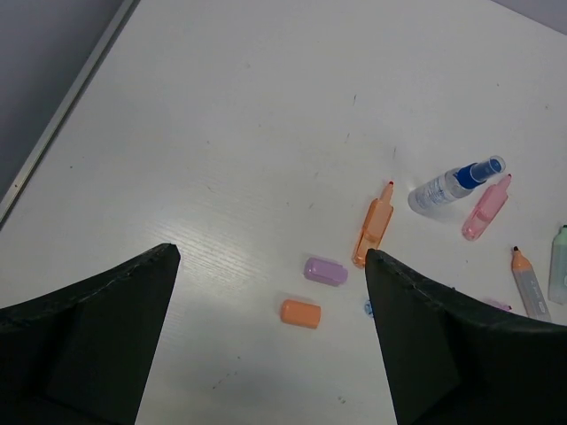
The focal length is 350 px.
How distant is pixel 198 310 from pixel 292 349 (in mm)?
108

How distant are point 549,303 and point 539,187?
153 millimetres

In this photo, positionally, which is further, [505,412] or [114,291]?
[114,291]

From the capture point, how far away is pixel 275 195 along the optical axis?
0.401m

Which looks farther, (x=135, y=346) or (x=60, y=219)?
(x=60, y=219)

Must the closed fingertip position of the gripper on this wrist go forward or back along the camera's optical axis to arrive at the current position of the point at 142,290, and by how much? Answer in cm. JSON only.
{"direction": "back", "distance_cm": 3.3}

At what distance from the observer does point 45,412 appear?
0.074 meters

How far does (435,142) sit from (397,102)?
0.073 metres

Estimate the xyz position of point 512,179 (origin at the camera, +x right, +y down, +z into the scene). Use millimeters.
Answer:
(307, -49, 462)

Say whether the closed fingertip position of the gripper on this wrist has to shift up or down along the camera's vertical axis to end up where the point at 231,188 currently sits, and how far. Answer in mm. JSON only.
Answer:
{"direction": "up", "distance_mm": 48}

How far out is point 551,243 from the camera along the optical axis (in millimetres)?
450

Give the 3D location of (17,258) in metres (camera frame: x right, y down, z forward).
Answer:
(-0.265, 0.043, 0.343)

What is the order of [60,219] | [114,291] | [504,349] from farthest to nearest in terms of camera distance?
[60,219], [114,291], [504,349]

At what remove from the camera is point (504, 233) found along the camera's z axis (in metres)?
0.441

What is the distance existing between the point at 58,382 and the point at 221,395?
0.309 meters

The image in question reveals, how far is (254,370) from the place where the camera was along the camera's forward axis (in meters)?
0.357

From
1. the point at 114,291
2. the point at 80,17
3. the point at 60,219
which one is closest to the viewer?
the point at 114,291

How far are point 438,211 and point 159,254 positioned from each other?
0.386 meters

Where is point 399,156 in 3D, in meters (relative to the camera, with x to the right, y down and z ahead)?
(0.147, -0.075, 0.441)

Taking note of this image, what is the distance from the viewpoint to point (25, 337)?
6.4cm

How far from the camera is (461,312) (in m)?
0.078

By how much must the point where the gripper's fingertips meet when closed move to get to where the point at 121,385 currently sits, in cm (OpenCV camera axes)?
(-4.2, 3.4, -4.7)

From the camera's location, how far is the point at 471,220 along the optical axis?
0.427 meters

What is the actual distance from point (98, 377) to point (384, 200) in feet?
1.220

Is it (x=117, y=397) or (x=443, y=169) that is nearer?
(x=117, y=397)

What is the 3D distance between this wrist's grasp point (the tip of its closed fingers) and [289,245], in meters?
0.243

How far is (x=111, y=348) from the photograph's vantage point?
0.313 ft
